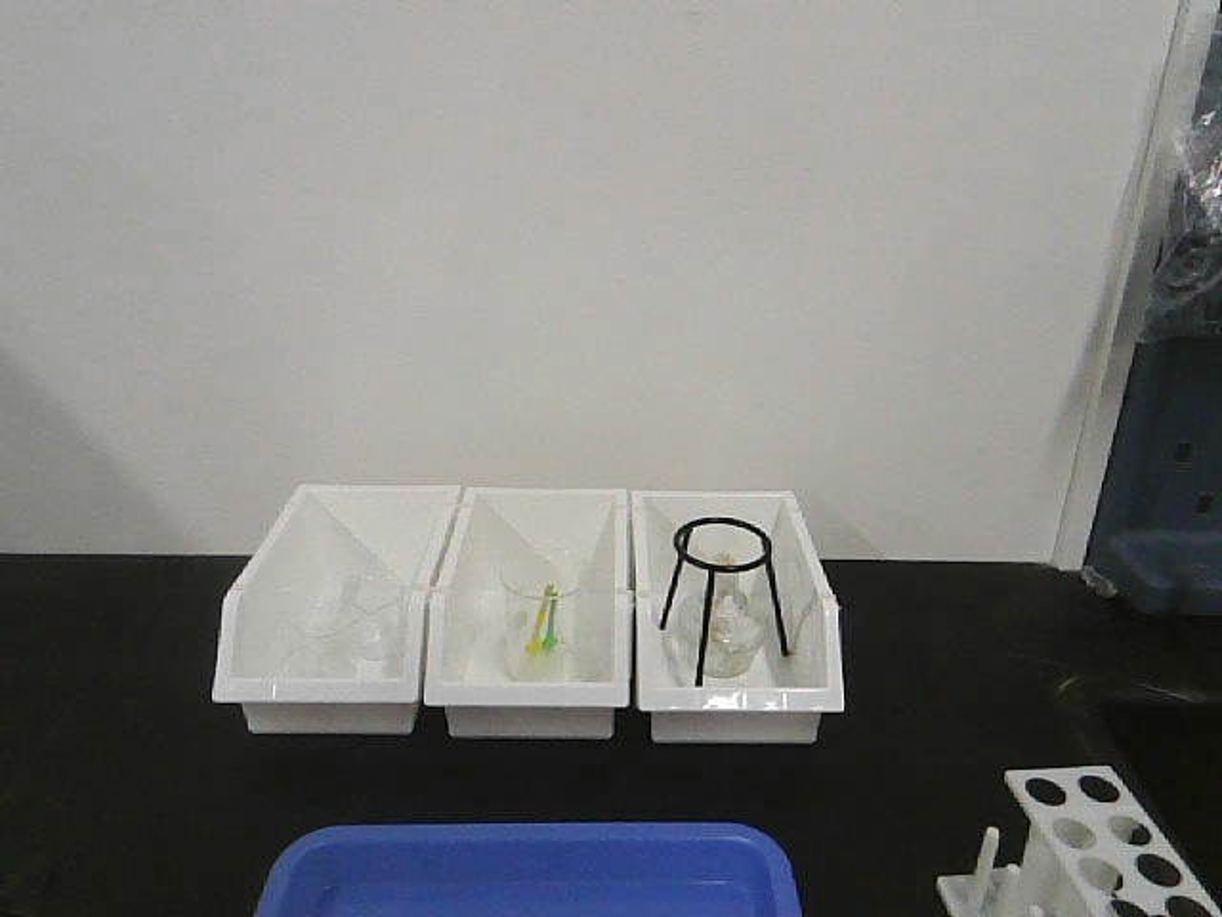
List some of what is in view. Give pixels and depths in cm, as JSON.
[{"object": "clear plastic bag", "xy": [1173, 308], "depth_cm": 77.9}, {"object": "round glass flask", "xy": [722, 642], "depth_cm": 82.0}, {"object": "glass beaker with spatulas", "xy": [543, 625], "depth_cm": 81.7}, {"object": "black metal tripod stand", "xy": [760, 562], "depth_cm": 90.0}, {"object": "small glass beaker", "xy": [363, 629], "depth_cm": 85.9}, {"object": "yellow plastic spatula", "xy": [535, 646], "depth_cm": 82.4}]
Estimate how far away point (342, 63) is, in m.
0.805
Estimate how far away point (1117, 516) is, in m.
0.922
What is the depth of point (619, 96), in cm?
80.5
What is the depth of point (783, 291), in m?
0.871
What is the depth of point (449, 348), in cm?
90.1
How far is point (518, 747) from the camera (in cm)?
74.4
